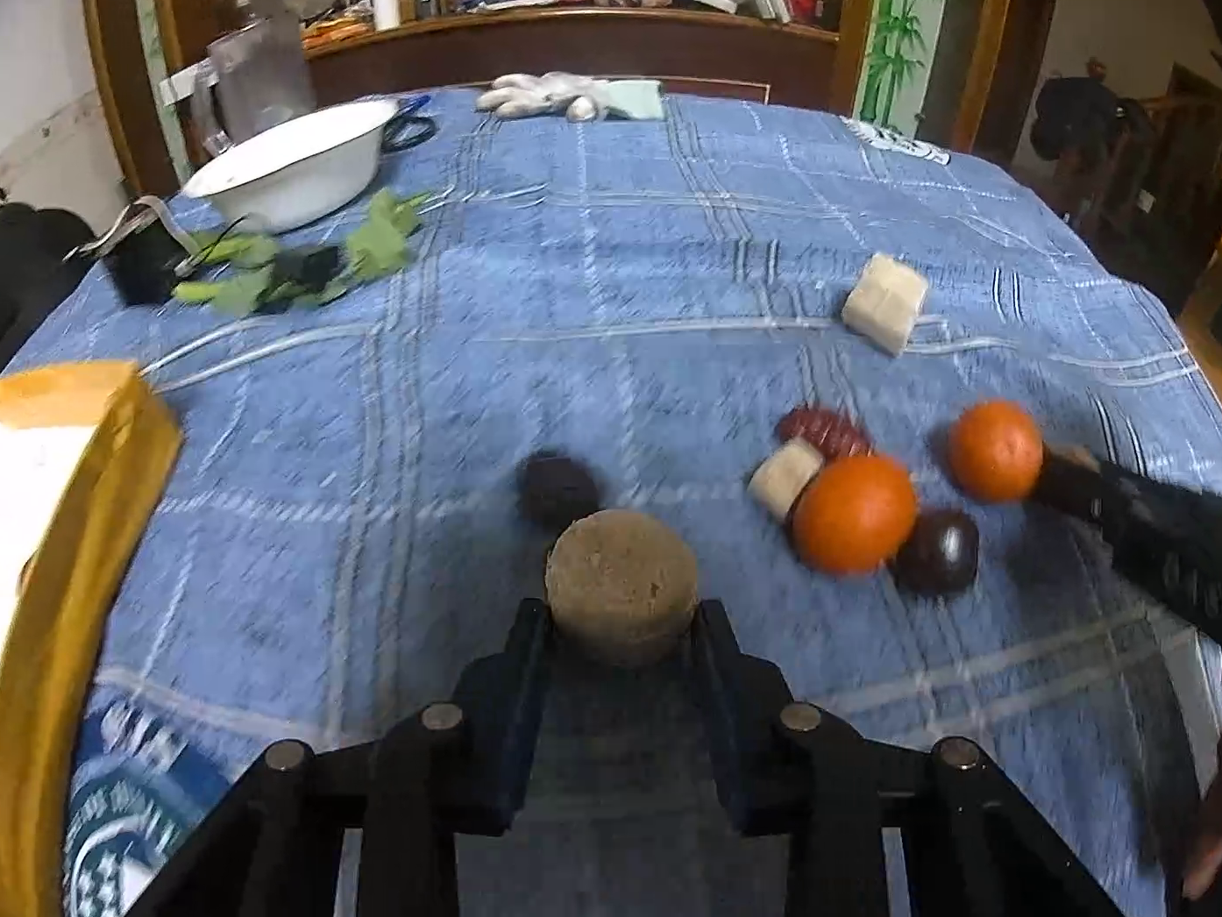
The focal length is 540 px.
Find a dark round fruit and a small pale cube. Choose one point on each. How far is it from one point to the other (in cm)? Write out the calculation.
Dark round fruit: pixel (557, 487), depth ≈ 14.0 cm
Small pale cube: pixel (785, 479), depth ≈ 14.7 cm
Offset across the image ≈ 6.3 cm
Depth offset = 14.7 - 14.0 = 0.7 cm
Total distance = √(offset across the image² + depth offset²) = √(6.3² + 0.7²) = 6.3 cm
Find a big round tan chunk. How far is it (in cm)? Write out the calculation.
Location: (623, 579)
Edges: (545, 566), (695, 608)
Size in pixels = √((695 - 545)² + (608 - 566)²) = 156 px
Real size ≈ 3.2 cm
Distance = focal length × real size / size in pixels = 540 × 3.2 / 156 = 11.1 cm
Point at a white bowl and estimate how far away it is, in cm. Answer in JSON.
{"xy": [294, 167], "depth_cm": 22.5}
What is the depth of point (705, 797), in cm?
10.7
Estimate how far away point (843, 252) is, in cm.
25.6
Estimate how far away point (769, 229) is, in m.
0.267
